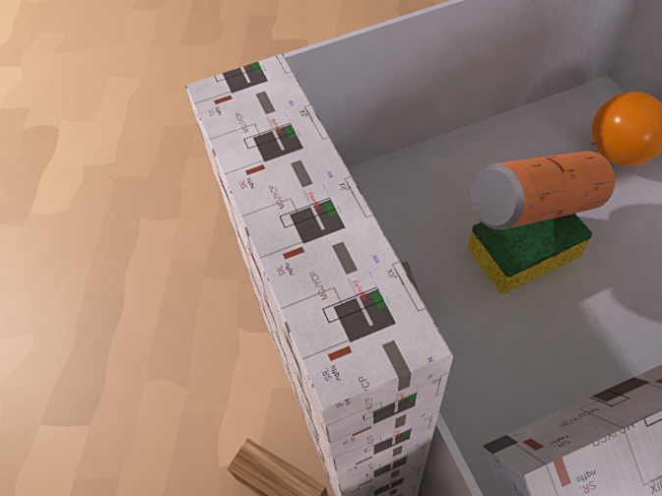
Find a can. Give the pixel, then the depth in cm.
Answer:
[541,188], 49.8 cm

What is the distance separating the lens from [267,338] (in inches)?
22.66

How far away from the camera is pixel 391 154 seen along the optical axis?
0.678 metres

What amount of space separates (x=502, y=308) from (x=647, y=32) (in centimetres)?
32.4

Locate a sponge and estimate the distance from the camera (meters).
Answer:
(527,249), 0.561 meters

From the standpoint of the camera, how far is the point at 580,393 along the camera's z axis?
52.8cm

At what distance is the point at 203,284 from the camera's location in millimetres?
609

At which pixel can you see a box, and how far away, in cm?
[325,281], 27.7 cm

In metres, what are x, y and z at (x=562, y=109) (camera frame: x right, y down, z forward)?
(0.253, -0.152, 0.697)

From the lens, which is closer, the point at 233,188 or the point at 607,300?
the point at 233,188

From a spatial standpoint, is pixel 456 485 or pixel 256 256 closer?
pixel 256 256

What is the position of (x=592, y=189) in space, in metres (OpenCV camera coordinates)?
(0.222, -0.050, 0.539)

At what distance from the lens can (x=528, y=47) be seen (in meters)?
0.630

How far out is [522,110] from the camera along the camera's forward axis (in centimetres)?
70.0

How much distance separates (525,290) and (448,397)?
126 mm

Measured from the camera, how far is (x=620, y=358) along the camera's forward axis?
1.778 feet

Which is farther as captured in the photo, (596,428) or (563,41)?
(563,41)

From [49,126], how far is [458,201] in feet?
1.537

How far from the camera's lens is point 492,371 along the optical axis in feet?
1.781

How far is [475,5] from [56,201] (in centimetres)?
46.1
